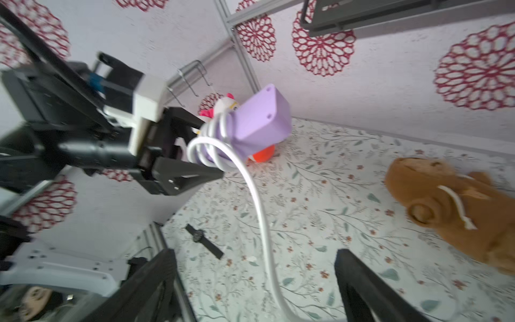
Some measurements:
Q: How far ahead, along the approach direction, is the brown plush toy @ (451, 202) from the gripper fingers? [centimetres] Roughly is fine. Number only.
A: 18
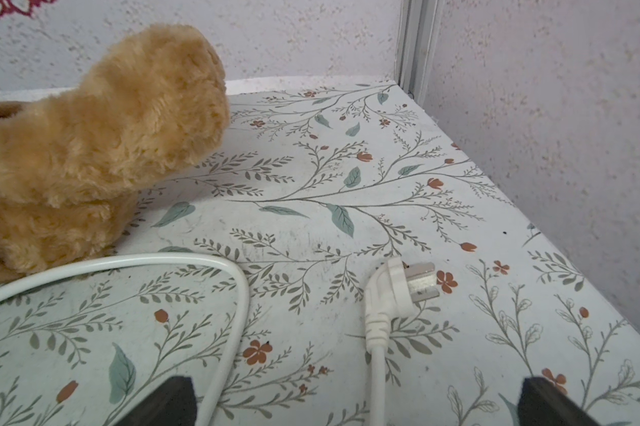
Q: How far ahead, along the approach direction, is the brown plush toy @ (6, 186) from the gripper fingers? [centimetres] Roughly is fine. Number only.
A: 9
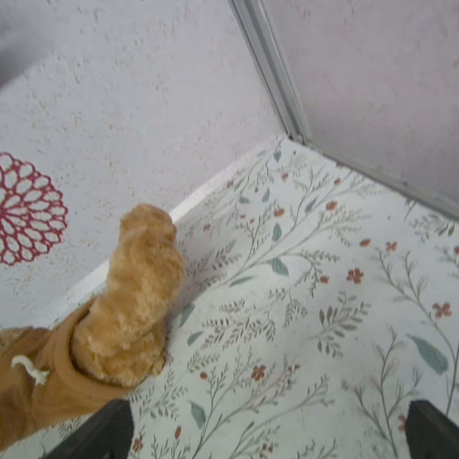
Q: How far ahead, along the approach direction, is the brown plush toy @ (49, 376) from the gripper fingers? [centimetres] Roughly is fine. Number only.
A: 13
